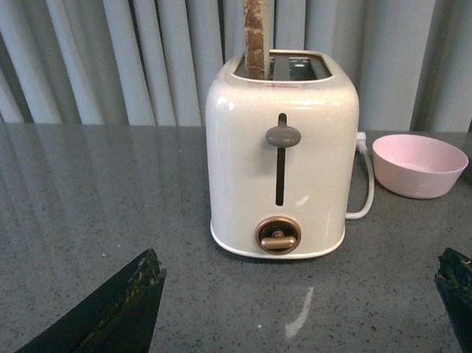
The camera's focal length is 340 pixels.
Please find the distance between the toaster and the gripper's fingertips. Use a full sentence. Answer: From the fingertips, the distance to the toaster comes to 13.8 cm.
